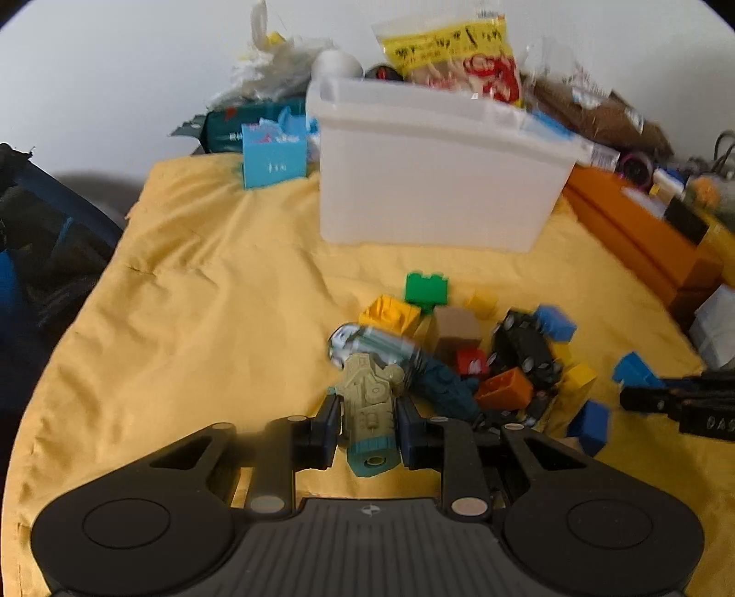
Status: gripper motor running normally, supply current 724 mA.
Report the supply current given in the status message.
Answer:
The supply current is 724 mA.
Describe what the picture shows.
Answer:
A black gripper holds a small beige and teal toy above a yellow-covered table, with a pile of colourful blocks and toys in front of a white plastic bin and another gripper at the right edge.
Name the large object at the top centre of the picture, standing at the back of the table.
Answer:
A white plastic bin
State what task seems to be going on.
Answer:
Small toys and blocks are being picked up from a pile, probably to be put away in a bin.
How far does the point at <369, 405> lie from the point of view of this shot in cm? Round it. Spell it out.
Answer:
Fourteen centimetres.
